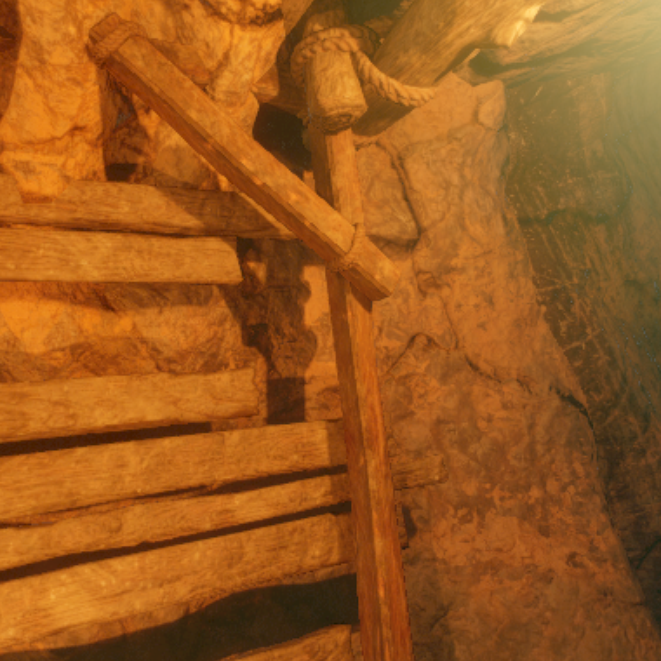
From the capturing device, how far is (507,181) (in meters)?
4.69

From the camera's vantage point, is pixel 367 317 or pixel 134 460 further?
pixel 367 317

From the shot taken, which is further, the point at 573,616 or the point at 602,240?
the point at 602,240

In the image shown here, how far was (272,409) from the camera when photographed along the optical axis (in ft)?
11.6

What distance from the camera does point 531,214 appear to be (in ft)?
15.5

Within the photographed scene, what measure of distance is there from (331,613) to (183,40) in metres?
3.45

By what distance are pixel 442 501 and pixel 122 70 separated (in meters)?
3.35

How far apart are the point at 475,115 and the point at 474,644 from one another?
354 cm

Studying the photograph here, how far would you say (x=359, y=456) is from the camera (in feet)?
9.67

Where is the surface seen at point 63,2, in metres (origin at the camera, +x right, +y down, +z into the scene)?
(-1.15, -1.41, 2.17)

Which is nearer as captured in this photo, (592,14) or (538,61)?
(592,14)

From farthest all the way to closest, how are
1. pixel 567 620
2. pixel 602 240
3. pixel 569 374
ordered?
pixel 602 240 > pixel 569 374 > pixel 567 620

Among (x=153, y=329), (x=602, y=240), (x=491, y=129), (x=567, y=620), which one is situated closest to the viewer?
(x=153, y=329)

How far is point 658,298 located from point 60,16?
5356 mm

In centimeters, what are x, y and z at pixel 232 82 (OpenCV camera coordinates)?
(-52, -130, 278)

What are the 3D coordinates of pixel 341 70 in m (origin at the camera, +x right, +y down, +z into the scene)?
(0.05, -1.35, 2.80)

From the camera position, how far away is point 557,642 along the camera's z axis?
3875 millimetres

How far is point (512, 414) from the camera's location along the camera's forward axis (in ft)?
14.2

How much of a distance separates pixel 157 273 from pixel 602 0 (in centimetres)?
307

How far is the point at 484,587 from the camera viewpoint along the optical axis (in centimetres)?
396

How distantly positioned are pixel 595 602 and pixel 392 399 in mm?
1828

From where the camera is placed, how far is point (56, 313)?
8.65ft

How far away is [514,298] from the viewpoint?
4.51 meters
